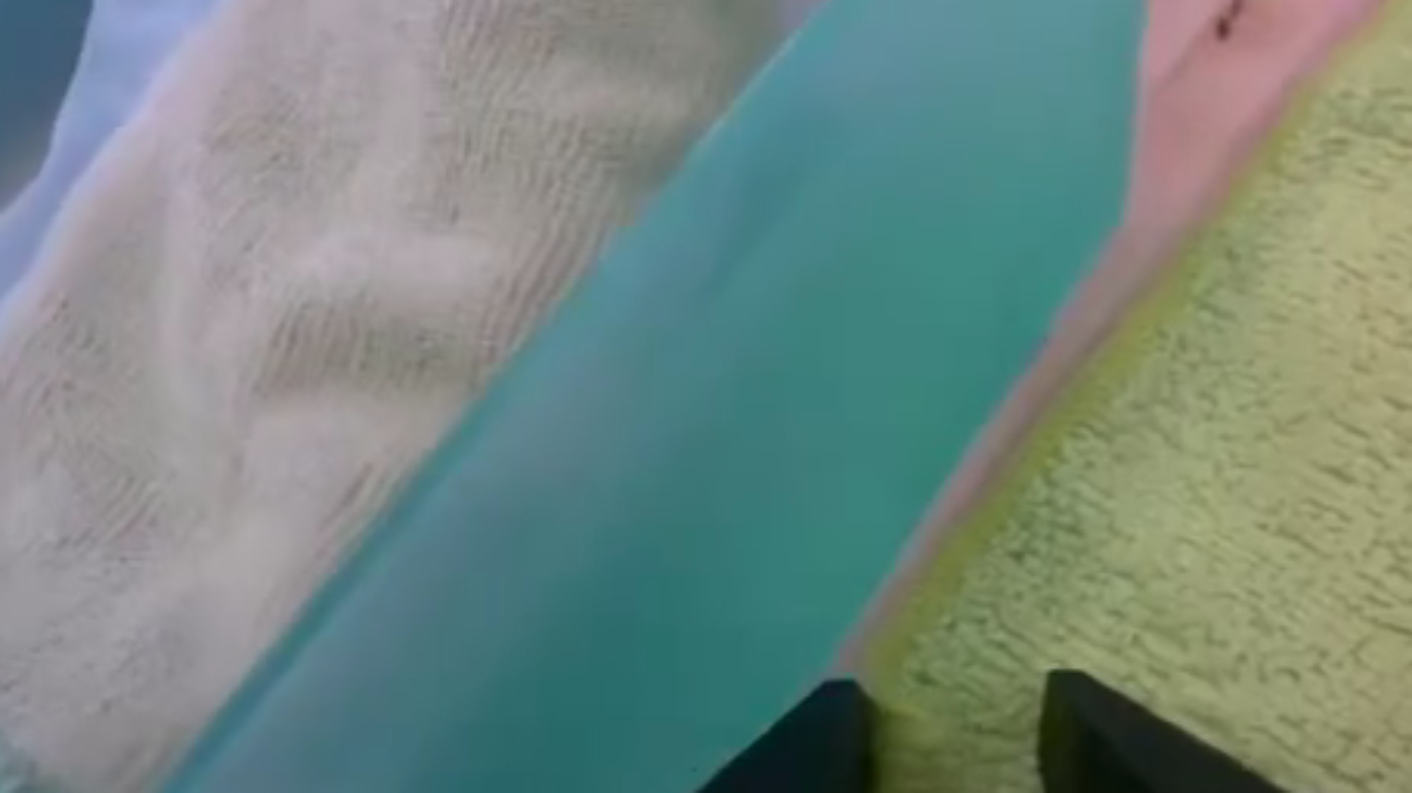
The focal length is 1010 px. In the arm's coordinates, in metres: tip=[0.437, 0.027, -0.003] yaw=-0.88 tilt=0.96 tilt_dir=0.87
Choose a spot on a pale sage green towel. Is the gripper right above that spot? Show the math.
Pale sage green towel: pixel (1373, 475)
Where the gripper would land: (951, 731)
Error right in the image ≈ 0.050 m
Error up in the image ≈ 0.024 m
Image right, in the arm's axes = (cos(yaw), sin(yaw)) = (cos(-0.88), sin(-0.88)) = (0.637, -0.771)
Image up, in the arm's axes = (-sin(yaw), cos(yaw)) = (0.771, 0.637)
Move = error right × image right + error up × image up = 0.050 × (0.637, -0.771) + 0.024 × (0.771, 0.637) = (0.050, -0.023) m
New position = tip + move = (0.437, 0.027) + (0.050, -0.023) = (0.487, 0.004) m
Distance to move = √(0.050² + (-0.023)²) = 0.055 m
Lined up (within 0.02 m)? 0.055 ≥ 0.02, so no
